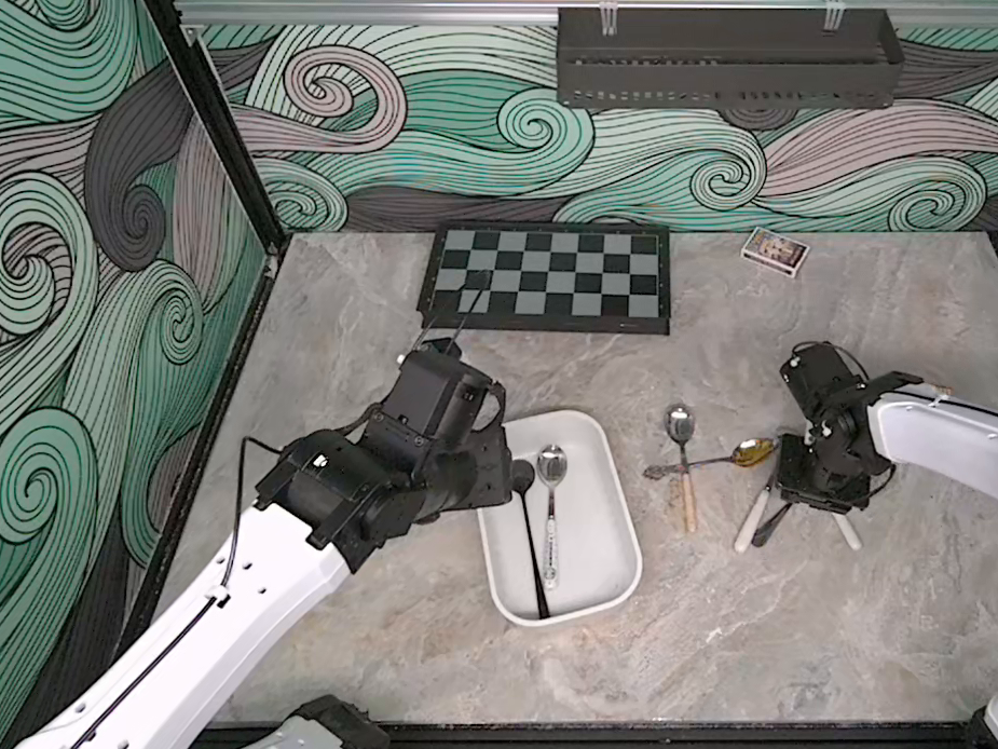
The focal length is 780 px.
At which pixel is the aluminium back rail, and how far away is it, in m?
(657, 3), 0.954 m
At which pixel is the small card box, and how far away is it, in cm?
(784, 255), 119.9 cm
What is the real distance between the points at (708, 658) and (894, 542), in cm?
26.3
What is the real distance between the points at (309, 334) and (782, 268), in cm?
70.3
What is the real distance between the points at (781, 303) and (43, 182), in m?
0.908
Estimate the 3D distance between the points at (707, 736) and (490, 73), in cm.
84.5
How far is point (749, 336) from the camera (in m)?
1.119
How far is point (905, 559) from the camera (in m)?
0.905
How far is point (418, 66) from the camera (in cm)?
106.1
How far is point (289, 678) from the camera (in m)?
0.820
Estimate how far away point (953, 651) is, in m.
0.840
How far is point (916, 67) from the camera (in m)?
1.067
